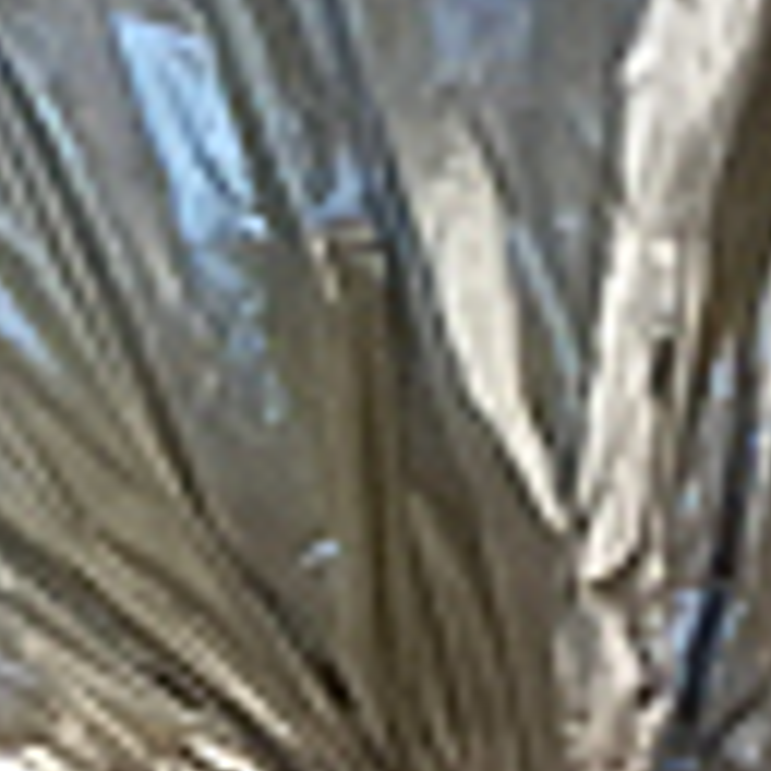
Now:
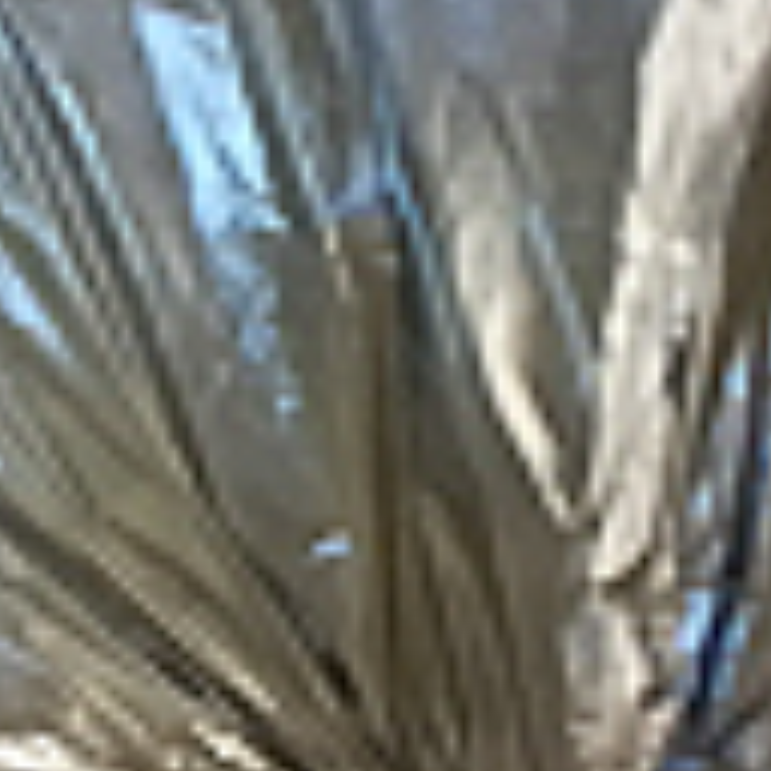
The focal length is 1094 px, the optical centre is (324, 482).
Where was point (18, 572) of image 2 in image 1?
[7, 584]
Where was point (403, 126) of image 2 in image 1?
[381, 128]
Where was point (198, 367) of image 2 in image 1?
[186, 376]
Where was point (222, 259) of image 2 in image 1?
[210, 268]
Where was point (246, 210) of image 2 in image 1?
[234, 220]
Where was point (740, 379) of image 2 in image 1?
[725, 377]
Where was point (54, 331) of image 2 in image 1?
[41, 343]
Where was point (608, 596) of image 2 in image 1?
[597, 595]
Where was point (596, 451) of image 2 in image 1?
[584, 452]
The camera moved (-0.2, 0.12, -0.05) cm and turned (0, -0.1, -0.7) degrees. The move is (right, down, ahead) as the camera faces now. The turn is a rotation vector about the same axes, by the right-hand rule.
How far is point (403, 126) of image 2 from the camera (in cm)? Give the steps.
In image 1: (381, 128)
Lens distortion: small
Without the rotation = (381, 128) rotated by (0, 0.1, 0.7) degrees = (387, 129)
Parallax in x = 387 - 403 = -16 px
Pixels from centre = 387 - 324 = 63 px
Depth = (focal length * move right - pixels from centre * move ahead) / parallax = (1094 * (-0.2) - 63 * (-0.05)) / (-16) = (-218.8 - (-3.15)) / (-16) = -215.65 / (-16) = 13.5 cm
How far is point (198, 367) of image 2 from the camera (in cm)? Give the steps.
In image 1: (186, 376)
Lens distortion: small
Without the rotation = (186, 376) rotated by (0, 0.1, 0.7) degrees = (189, 374)
Parallax in x = 189 - 198 = -9 px, too small to triangulate
Estimated depth ≈ 13.2 cm
